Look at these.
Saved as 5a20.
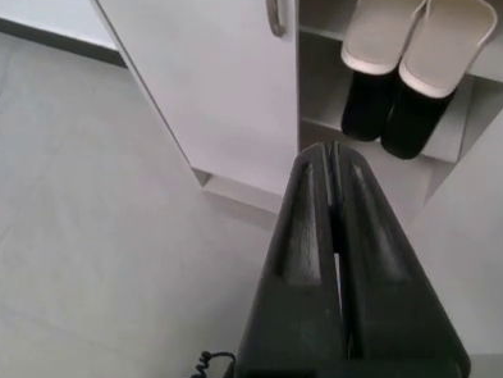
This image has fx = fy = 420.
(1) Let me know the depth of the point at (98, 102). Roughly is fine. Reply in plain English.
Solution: The camera's distance to the point at (98, 102) comes out to 132 centimetres.
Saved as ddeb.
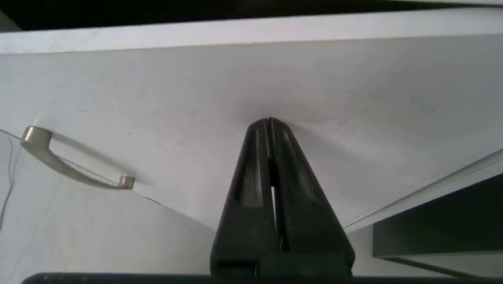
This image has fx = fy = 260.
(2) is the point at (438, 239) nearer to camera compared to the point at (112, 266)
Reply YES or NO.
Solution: YES
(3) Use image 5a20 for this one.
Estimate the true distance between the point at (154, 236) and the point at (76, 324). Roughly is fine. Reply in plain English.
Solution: A straight line from the point at (154, 236) to the point at (76, 324) would be 29 centimetres long.
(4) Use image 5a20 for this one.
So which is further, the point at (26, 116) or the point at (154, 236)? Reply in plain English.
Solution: Of the pair the point at (26, 116) and the point at (154, 236), the one farther out is the point at (26, 116).
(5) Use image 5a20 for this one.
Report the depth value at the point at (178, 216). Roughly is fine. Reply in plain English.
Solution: Seen from the camera, the point at (178, 216) lies at a depth of 117 centimetres.
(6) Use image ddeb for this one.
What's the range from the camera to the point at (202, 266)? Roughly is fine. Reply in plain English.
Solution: Seen from the camera, the point at (202, 266) lies at a depth of 84 centimetres.
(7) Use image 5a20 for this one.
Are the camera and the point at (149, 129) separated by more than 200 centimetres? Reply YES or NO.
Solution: NO
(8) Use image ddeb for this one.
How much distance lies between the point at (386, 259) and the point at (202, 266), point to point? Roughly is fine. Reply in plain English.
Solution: The point at (386, 259) and the point at (202, 266) are 59 centimetres apart.
